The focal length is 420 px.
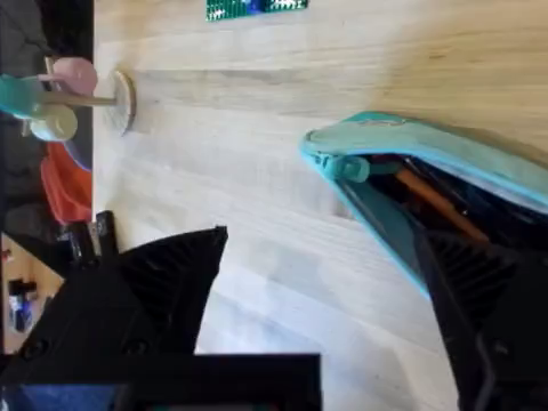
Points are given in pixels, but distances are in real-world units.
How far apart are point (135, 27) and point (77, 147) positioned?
428 millimetres

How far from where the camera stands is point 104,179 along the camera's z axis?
75.4 cm

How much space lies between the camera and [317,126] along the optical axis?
1.330ft

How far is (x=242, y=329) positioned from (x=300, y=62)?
316 mm

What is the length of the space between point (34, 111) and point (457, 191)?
56.9 centimetres

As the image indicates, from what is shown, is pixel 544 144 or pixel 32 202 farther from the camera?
pixel 32 202

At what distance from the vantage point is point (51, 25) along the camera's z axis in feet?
7.41

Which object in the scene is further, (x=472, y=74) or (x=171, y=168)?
(x=171, y=168)

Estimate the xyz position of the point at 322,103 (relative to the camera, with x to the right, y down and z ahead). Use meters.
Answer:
(0.047, -0.099, 0.398)

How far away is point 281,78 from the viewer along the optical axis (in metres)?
0.43

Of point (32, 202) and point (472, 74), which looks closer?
point (472, 74)

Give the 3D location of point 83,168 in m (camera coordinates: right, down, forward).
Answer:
(-0.421, -0.084, 0.980)

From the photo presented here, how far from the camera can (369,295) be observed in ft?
1.24

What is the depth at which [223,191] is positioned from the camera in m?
0.52

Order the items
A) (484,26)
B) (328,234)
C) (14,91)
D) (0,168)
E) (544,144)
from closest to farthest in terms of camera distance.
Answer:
(544,144) < (484,26) < (328,234) < (14,91) < (0,168)

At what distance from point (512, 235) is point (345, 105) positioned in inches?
7.51

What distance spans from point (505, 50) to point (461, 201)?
0.11 metres

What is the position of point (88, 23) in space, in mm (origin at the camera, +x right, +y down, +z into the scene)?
(-898, -890, 2122)

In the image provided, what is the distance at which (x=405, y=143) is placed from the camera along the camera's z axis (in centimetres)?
23.7

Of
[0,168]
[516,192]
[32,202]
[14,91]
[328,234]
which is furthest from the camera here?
[32,202]

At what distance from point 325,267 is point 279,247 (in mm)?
66

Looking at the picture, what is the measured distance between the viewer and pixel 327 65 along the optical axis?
39.1 centimetres

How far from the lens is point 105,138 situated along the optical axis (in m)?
0.74
